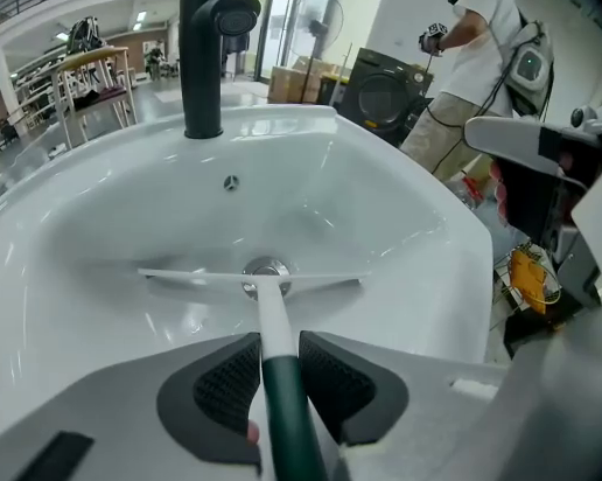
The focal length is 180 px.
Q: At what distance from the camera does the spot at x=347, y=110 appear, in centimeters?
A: 128.7 centimeters
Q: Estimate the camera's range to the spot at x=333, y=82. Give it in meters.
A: 1.656 meters
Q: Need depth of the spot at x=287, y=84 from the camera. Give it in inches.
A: 70.1 inches
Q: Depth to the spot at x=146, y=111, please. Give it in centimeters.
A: 125.5 centimeters
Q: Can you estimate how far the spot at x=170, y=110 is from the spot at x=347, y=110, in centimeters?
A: 176.7 centimeters
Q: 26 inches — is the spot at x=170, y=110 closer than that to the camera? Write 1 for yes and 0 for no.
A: 0
